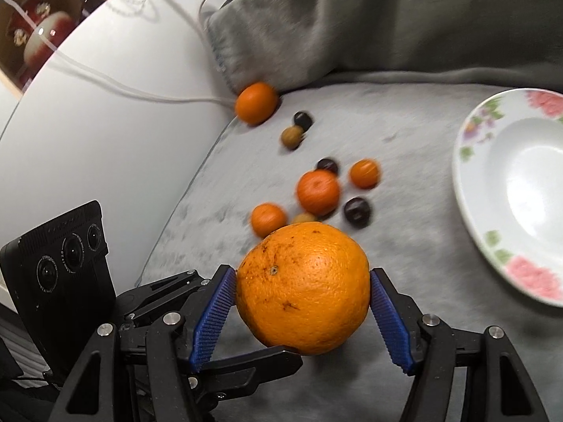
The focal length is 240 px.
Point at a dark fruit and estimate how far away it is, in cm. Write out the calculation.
Position in the image: (357, 211)
Opposite edges: (348, 201), (369, 223)
Apparent size = √((369 - 348)² + (223 - 201)²) = 30 px
Physical size ≈ 2.4 cm
Distance = focal length · physical size / apparent size = 240 · 2.4 / 30 = 19.2 cm
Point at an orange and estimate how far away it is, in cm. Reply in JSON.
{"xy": [302, 284], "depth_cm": 9.8}
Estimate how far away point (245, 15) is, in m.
0.28
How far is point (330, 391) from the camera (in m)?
0.13
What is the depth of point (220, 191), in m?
0.34
